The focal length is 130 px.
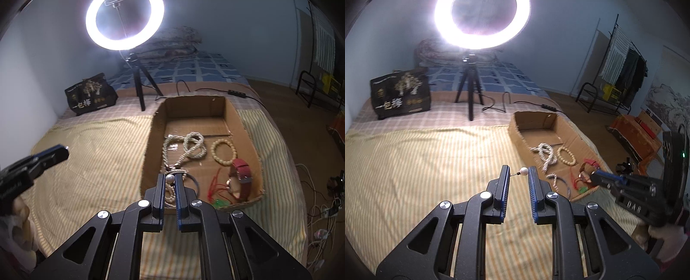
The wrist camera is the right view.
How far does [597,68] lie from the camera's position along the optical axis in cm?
181.5

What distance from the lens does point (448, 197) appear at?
0.20 metres

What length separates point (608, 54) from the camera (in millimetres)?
1248

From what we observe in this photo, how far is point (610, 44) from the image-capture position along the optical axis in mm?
1158

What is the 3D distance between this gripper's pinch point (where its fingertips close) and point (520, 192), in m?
0.14

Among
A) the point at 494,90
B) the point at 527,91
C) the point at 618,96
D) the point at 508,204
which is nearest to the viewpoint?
the point at 508,204

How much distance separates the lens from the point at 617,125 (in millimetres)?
1314

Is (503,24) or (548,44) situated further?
(548,44)

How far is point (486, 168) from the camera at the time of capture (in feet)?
0.89

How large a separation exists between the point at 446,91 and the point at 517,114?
0.36 m

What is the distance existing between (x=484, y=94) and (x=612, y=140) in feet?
4.83

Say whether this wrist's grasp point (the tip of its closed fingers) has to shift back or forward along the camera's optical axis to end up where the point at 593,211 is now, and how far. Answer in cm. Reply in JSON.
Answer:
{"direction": "back", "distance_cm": 7.2}

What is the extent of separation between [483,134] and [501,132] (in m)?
0.05

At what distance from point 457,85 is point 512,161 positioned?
21.23 inches

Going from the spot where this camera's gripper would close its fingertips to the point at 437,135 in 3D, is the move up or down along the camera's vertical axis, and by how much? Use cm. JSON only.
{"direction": "up", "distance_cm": 3.5}

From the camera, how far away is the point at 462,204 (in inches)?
2.81

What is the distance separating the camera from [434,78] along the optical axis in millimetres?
615

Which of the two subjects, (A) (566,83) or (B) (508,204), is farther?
(A) (566,83)

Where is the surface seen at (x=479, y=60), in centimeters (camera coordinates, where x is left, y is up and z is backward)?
(32.3, 63.6, -96.1)

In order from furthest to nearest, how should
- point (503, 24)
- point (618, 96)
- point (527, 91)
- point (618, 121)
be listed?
1. point (618, 96)
2. point (618, 121)
3. point (527, 91)
4. point (503, 24)

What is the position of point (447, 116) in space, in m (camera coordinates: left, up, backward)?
(0.221, 0.061, -0.373)

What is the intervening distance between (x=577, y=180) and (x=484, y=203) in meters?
0.29

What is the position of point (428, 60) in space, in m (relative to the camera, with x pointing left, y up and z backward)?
(0.725, 0.612, -0.767)

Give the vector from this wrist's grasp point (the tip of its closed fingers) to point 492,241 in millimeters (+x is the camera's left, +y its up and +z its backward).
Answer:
(41, -137, -31)

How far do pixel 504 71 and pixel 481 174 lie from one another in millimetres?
1019

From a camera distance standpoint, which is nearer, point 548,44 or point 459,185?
point 459,185

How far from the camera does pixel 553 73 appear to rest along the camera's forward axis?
1.77m
